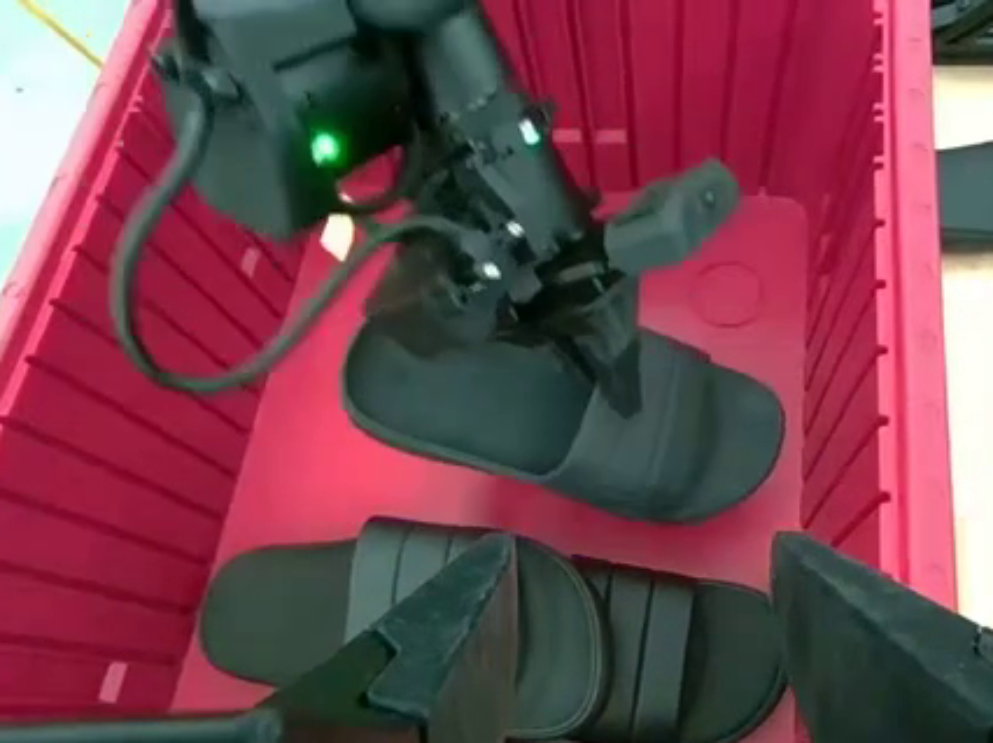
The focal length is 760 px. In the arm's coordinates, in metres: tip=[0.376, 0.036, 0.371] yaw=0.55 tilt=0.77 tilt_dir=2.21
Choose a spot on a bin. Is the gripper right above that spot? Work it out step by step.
Bin: at (101, 480)
Going straight down, the gripper lands at: (652, 706)
Error right in the image ~ -0.292 m
Error up in the image ~ 0.111 m
Image right, in the arm's axes = (cos(yaw), sin(yaw)) = (cos(0.55), sin(0.55)) = (0.853, 0.523)
Image up, in the arm's axes = (-sin(yaw), cos(yaw)) = (-0.523, 0.853)
Move = error right * image right + error up * image up = -0.292 * (0.853, 0.523) + 0.111 * (-0.523, 0.853) = (-0.307, -0.058) m
New position = tip + move = (0.376, 0.036) + (-0.307, -0.058) = (0.069, -0.022) m
Distance to move = sqrt((-0.307)**2 + (-0.058)**2) = 0.312 m
Lined up (within 0.02 m)? 0.312 >= 0.02, so no
